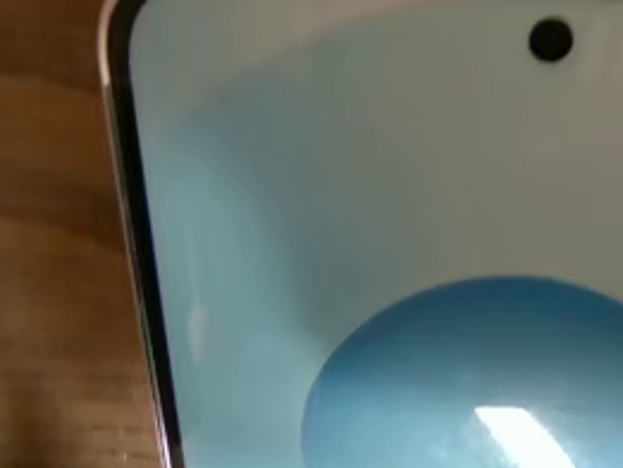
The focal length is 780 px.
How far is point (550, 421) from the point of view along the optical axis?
0.073 m

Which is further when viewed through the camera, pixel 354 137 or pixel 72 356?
pixel 72 356

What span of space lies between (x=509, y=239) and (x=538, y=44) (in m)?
0.016

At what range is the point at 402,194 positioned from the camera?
0.066 metres

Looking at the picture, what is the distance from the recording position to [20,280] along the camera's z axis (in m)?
0.083

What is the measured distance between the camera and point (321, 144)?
6.5cm

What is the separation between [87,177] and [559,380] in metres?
0.049

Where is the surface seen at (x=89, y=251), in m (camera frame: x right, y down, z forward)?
(-0.022, 0.002, 0.080)

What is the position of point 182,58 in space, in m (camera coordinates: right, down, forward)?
(-0.010, -0.014, 0.064)

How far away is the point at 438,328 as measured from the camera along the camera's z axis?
0.070m

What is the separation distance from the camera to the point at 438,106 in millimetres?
63

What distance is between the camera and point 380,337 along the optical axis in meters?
0.072

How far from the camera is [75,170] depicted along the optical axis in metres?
0.077

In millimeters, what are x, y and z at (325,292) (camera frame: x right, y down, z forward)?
(1, 5, 71)

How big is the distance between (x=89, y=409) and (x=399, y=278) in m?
0.041

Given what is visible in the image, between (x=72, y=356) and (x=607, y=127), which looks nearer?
(x=607, y=127)

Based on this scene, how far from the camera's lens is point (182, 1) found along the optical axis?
0.062 m

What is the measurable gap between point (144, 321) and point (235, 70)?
0.030 metres
